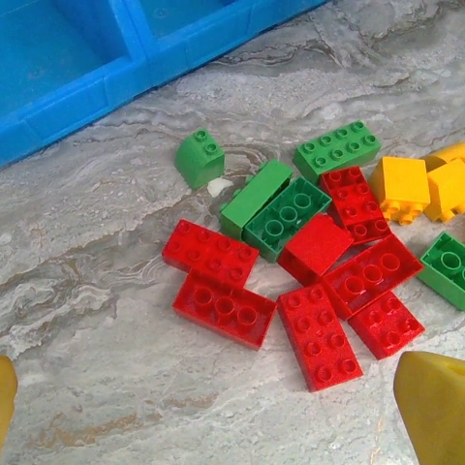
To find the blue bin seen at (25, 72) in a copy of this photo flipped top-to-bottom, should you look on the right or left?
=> left
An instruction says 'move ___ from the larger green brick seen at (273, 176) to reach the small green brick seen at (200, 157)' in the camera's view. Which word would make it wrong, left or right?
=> right
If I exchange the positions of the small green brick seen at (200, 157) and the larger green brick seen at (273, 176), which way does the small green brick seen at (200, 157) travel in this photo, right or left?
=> right
